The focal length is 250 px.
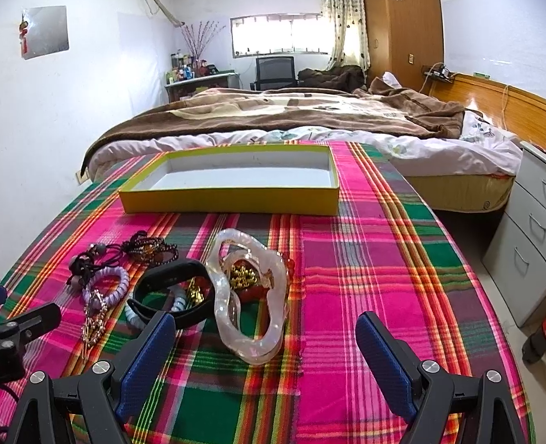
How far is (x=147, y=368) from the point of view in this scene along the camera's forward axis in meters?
0.071

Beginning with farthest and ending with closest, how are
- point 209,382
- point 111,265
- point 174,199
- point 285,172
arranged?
1. point 285,172
2. point 174,199
3. point 111,265
4. point 209,382

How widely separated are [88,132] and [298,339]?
1.898 meters

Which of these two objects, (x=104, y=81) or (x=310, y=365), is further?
(x=104, y=81)

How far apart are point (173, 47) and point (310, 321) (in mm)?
3301

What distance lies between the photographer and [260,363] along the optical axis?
133 millimetres

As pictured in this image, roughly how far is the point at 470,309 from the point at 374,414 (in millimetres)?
124

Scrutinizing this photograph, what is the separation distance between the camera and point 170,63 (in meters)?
2.328

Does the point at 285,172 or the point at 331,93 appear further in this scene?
the point at 331,93

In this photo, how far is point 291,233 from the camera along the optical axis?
24.6 cm

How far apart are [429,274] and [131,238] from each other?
30.1 centimetres

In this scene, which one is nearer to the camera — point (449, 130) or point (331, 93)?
point (449, 130)

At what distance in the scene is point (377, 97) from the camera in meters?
1.575

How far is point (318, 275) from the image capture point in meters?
0.199

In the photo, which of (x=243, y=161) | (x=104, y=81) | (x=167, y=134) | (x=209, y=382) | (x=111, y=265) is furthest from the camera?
(x=104, y=81)

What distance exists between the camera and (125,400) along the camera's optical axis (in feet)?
0.166

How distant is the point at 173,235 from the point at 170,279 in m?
0.088

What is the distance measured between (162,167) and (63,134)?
1409mm

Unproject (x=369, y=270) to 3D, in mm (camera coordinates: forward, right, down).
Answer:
(200, 82, 40)

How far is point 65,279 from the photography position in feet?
0.662

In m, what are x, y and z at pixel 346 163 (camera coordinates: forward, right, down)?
(0.401, 0.123, -0.098)

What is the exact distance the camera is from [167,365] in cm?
13.5

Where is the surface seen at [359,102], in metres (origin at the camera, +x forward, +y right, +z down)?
(1.389, 0.541, -0.755)
